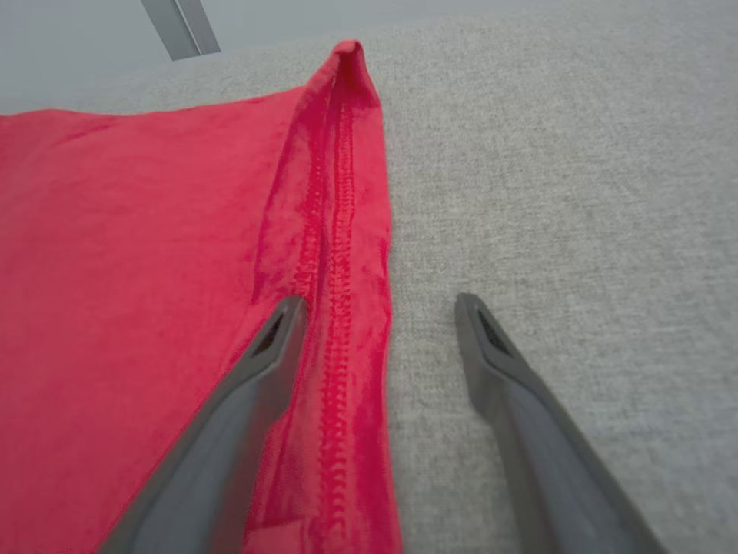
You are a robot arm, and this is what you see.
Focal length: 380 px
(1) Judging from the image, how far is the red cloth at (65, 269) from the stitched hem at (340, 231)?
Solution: approximately 9 cm
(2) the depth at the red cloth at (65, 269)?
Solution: approximately 12 cm
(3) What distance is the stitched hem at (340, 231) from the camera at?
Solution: approximately 12 cm
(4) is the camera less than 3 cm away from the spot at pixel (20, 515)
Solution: nope
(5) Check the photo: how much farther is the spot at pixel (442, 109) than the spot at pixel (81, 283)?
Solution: approximately 4 cm
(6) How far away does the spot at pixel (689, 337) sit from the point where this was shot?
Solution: approximately 9 cm
